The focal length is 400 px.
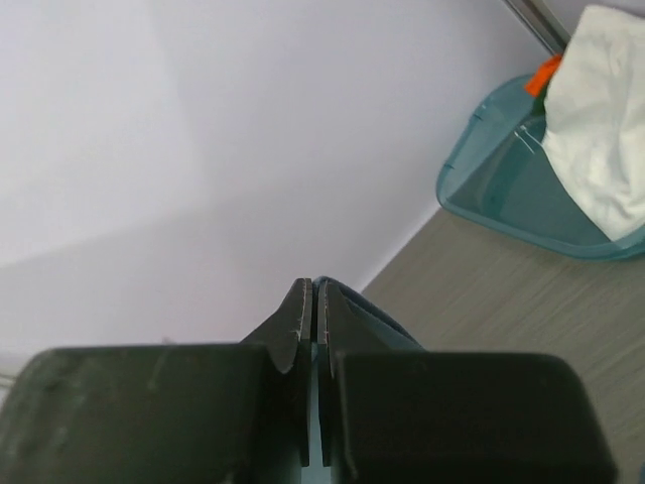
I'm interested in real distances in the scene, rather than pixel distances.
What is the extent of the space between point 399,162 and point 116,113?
0.490 metres

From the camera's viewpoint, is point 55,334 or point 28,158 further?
point 55,334

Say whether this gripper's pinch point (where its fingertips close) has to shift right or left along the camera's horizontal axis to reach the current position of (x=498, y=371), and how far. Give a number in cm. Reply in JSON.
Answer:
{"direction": "right", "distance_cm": 1.8}

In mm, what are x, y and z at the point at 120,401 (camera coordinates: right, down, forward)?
(-17, 13, 32)

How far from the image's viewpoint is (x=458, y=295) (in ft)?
2.206

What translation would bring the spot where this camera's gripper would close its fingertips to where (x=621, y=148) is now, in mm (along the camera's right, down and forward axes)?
(349, -126, 305)

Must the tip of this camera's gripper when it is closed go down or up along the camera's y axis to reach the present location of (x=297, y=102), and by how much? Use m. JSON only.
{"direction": "up", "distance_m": 0.249}

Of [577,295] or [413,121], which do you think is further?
[413,121]

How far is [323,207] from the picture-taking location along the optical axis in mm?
775

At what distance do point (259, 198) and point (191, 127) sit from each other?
0.172 metres

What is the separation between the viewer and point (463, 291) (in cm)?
66.6

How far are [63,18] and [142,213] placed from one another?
31.6 cm

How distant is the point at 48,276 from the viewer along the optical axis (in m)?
0.765

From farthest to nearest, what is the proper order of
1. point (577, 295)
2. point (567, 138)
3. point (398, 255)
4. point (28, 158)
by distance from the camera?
1. point (398, 255)
2. point (28, 158)
3. point (567, 138)
4. point (577, 295)

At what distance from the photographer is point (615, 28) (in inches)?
17.92

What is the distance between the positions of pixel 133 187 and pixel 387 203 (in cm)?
47.4

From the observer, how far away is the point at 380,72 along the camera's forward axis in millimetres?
646

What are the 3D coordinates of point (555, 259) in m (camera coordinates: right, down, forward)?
(0.329, 0.026, 0.556)

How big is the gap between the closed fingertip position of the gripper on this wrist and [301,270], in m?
0.711

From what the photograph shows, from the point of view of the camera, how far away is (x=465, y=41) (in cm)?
63.9

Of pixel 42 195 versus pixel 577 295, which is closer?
pixel 577 295

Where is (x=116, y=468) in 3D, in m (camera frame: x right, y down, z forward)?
(-0.015, 0.017, 0.029)

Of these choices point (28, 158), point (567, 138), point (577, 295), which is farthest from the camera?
point (28, 158)

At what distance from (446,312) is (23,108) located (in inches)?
29.23

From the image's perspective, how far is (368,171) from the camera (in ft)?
2.448

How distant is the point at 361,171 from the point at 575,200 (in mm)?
352

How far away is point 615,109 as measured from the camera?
0.475m
